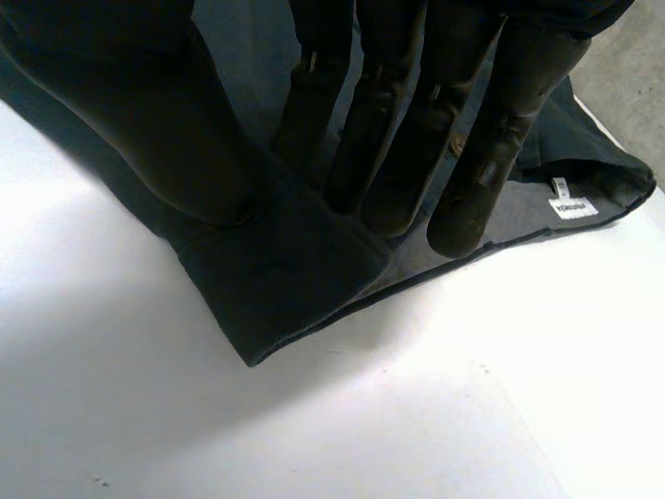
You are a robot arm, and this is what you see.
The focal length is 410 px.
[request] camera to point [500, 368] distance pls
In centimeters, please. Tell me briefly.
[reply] Point [500, 368] sits about 17.4 centimeters away.
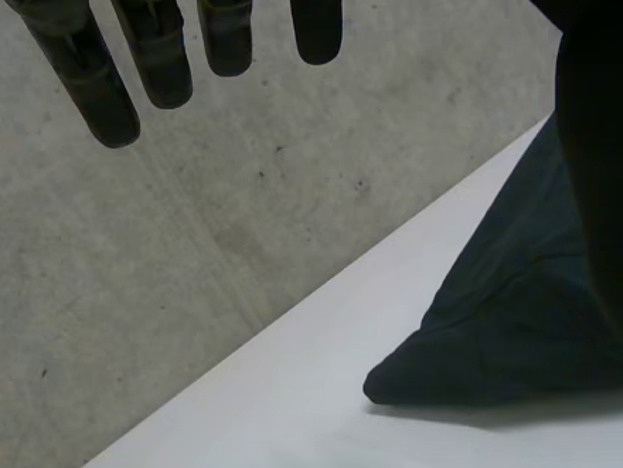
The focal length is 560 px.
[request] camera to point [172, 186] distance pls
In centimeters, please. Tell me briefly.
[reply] Point [172, 186] sits about 61.6 centimeters away.
